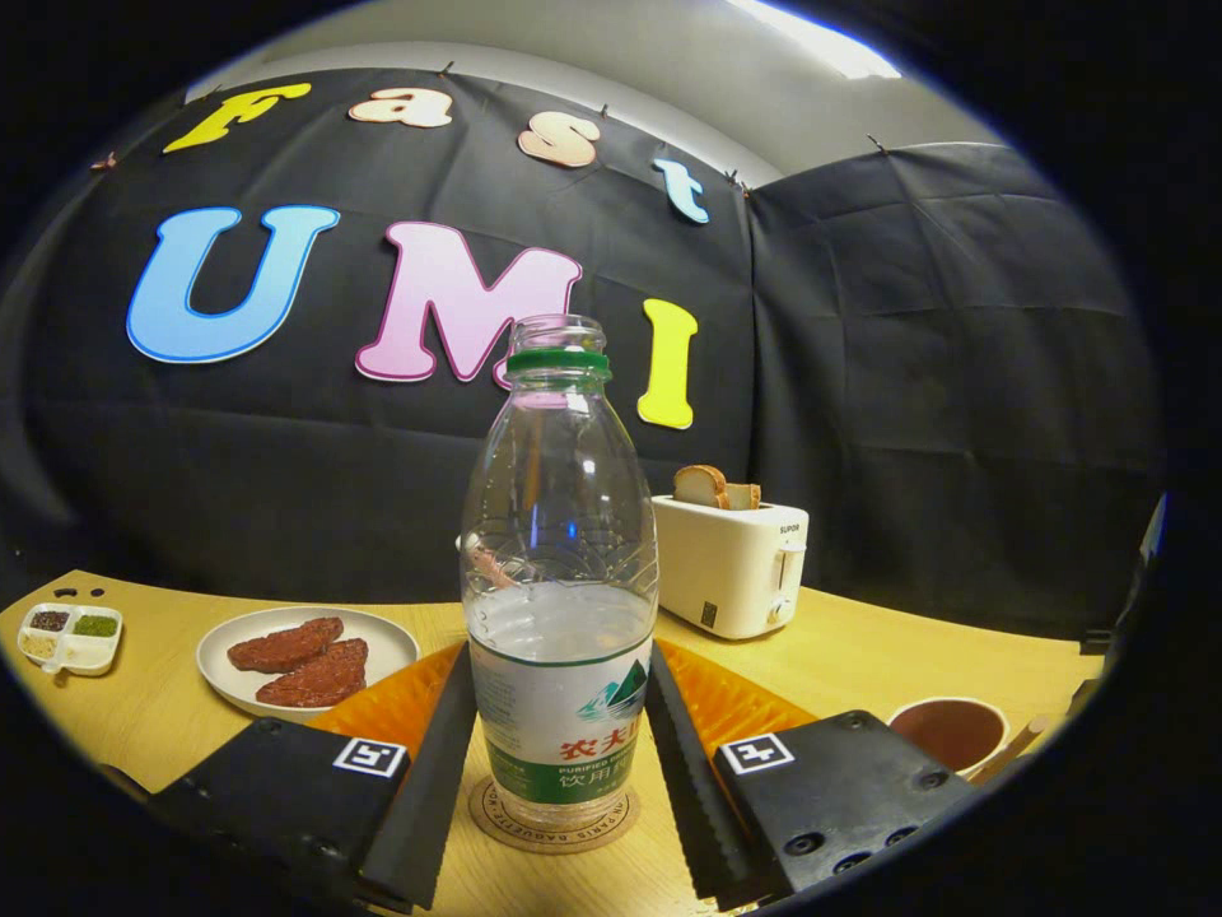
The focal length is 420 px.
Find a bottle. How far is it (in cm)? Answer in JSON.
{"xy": [559, 533], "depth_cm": 10.1}
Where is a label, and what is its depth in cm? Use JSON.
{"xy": [559, 708], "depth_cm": 9.8}
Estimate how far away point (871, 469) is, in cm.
76.2
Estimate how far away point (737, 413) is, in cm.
91.6
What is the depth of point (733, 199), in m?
0.947
